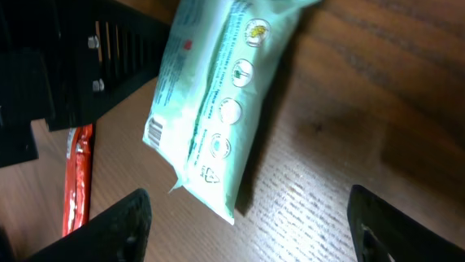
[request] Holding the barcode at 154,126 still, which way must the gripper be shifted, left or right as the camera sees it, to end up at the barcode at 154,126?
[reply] left
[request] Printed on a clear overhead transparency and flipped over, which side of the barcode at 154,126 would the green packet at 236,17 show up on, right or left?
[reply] left
